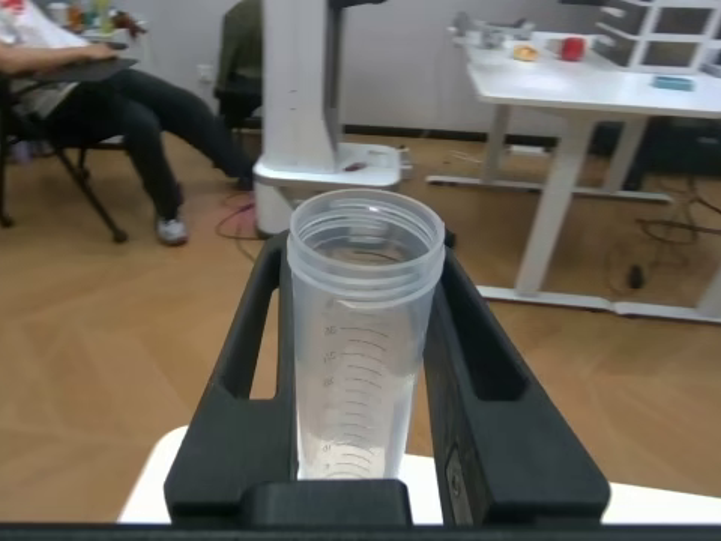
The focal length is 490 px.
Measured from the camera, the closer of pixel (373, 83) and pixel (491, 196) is pixel (491, 196).
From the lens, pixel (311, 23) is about 1.55 m away.
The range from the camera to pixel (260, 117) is 2.91 m.
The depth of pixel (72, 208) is 2.10 m.
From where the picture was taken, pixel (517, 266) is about 1.95 m away.
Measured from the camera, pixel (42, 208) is 2.08 m away.
